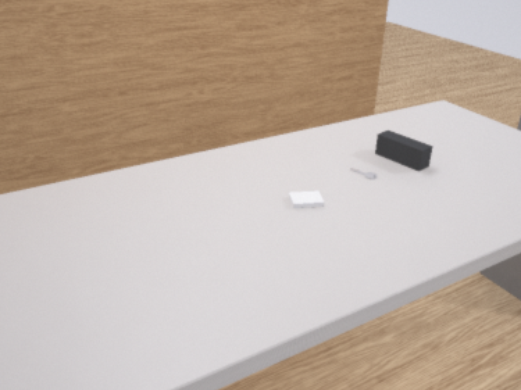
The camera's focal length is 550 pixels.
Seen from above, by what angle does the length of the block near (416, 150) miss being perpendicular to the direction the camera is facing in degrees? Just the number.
47
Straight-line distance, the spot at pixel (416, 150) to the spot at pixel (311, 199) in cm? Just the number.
24.5
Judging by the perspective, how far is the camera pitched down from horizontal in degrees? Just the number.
29
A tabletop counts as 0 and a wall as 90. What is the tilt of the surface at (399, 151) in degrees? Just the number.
89
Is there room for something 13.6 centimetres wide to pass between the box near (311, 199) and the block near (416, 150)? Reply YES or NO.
YES
